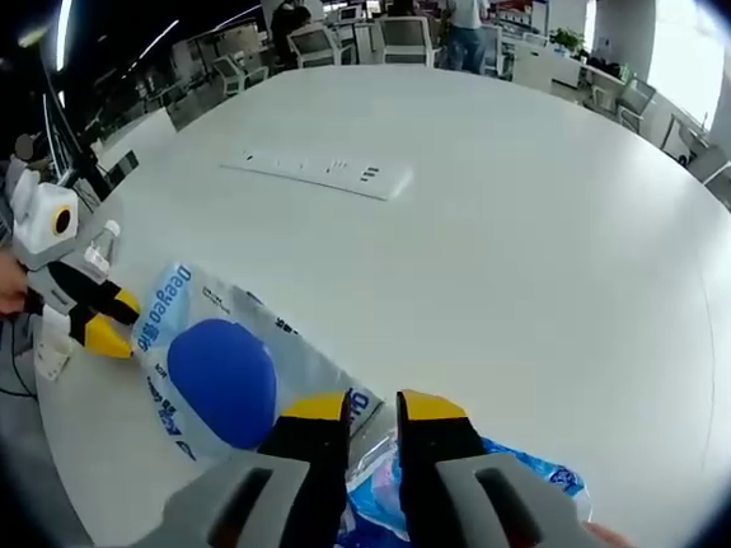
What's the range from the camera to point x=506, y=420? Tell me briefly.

I'd estimate 13.2 centimeters.

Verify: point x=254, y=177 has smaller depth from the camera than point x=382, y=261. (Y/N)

N.

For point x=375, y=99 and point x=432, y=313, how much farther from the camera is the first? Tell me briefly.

About 25.1 centimeters further away.

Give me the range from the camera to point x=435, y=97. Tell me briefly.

Looks like 42.0 centimeters.

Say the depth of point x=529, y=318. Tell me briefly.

Looks like 16.7 centimeters.

